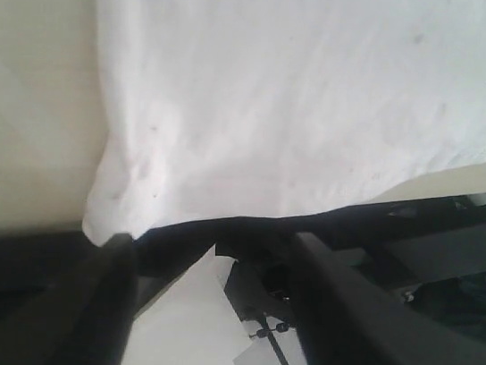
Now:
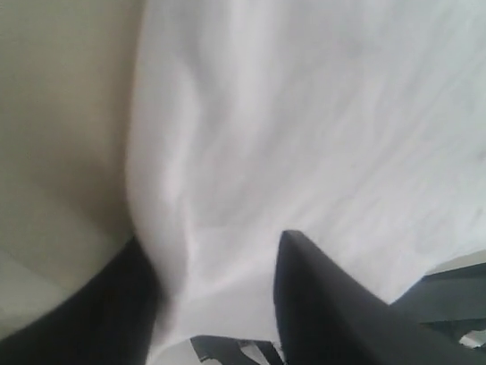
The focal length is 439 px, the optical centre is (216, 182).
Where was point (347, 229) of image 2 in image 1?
[306, 112]
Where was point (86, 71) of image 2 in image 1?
out of view
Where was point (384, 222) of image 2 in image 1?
[341, 108]
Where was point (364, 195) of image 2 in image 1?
[311, 76]
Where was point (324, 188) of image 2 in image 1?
[270, 64]
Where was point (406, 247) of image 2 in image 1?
[374, 139]
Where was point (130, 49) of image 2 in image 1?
out of view
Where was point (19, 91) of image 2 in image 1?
out of view
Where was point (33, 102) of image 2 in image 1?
out of view
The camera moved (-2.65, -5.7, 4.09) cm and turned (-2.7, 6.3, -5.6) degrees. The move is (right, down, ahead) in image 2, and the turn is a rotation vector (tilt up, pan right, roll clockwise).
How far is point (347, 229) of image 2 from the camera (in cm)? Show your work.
In image 1: (306, 112)
Lens distortion: small
Without the rotation = (306, 112) rotated by (2.7, -6.3, 5.6) degrees = (265, 99)
Parallax in y = 99 - 229 = -130 px
Pixels from centre = 99 - 182 = -83 px
Depth = (focal length * move down - pixels from centre * move ahead) / parallax = (439 * (-5.7) - (-83) * 4.09) / (-130) = (-2502.3 - (-339.47)) / (-130) = -2162.83 / (-130) = 16.6 cm
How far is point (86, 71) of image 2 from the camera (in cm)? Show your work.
In image 1: out of view, so can't triangulate
Depth ≈ 7.3 cm
